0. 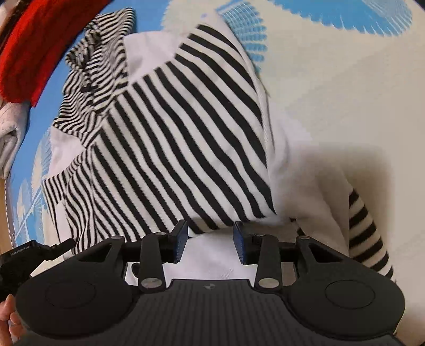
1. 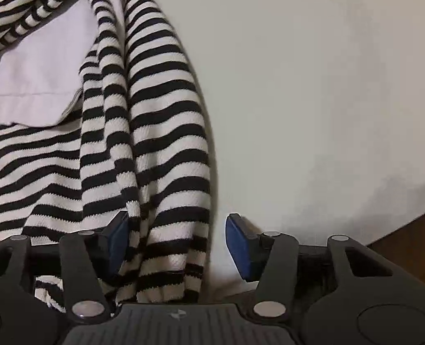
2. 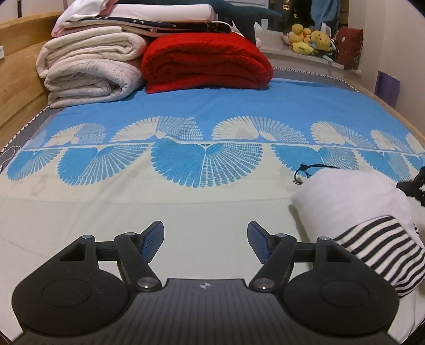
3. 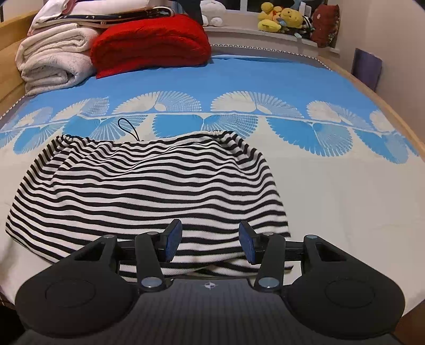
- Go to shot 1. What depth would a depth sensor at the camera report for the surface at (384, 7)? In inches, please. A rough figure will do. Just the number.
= 8
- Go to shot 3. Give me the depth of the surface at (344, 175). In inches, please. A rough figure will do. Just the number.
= 15
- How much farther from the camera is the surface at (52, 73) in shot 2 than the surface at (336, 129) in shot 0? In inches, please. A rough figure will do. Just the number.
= 20
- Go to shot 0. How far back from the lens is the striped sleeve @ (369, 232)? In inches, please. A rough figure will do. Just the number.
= 5
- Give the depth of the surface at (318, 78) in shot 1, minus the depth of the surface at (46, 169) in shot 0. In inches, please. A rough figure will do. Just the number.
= -7
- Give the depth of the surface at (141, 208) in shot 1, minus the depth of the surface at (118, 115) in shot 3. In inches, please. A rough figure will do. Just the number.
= -14
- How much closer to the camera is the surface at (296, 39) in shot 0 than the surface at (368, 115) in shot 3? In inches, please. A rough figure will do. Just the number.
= 17
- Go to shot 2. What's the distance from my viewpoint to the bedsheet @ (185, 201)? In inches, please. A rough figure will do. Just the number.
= 14
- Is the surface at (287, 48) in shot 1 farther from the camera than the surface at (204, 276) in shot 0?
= Yes
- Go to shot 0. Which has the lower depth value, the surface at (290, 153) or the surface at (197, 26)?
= surface at (290, 153)
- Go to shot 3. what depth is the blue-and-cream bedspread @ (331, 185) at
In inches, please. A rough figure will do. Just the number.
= 14
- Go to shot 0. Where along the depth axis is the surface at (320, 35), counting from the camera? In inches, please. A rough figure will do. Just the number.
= 6
